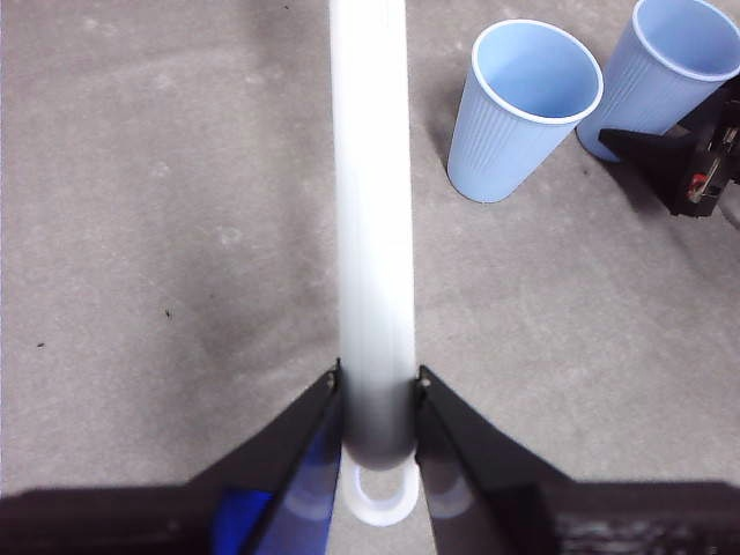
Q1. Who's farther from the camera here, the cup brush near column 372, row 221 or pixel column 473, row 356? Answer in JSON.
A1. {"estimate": "pixel column 473, row 356"}

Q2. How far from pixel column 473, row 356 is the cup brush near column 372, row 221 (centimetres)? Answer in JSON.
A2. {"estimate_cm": 24.9}

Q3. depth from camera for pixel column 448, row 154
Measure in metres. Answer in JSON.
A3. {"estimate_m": 0.421}

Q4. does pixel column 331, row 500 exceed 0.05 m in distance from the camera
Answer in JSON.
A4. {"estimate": true}

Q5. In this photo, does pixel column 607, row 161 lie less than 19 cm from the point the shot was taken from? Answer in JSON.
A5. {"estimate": false}

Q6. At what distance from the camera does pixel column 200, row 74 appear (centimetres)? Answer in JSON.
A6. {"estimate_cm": 41.9}

